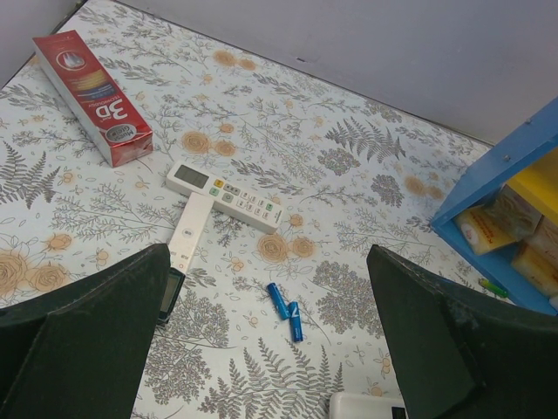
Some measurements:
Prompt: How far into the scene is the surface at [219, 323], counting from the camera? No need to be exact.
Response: 359 mm

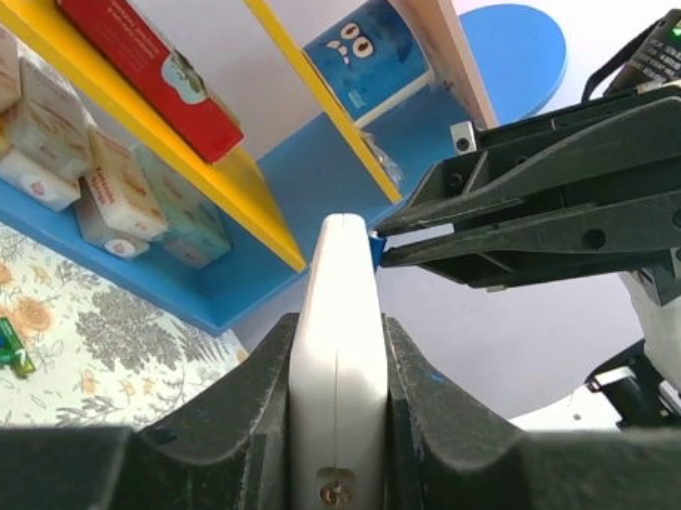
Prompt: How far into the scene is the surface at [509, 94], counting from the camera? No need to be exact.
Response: 655 mm

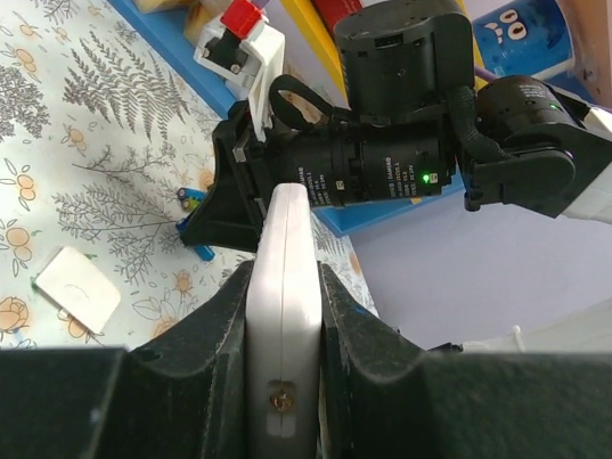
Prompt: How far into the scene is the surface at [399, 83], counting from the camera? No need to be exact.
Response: 240 mm

